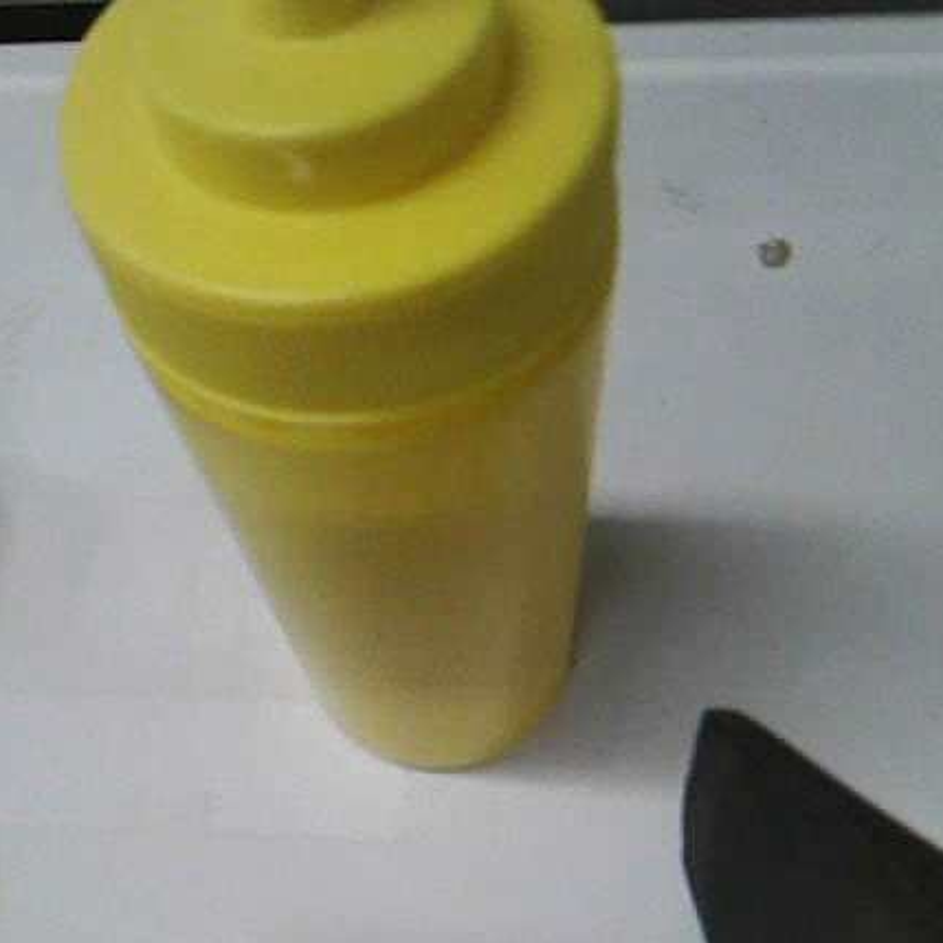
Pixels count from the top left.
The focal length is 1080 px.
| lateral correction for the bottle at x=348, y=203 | 2 mm to the left |
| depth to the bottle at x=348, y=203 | 104 mm |
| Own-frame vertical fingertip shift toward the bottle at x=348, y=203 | up |
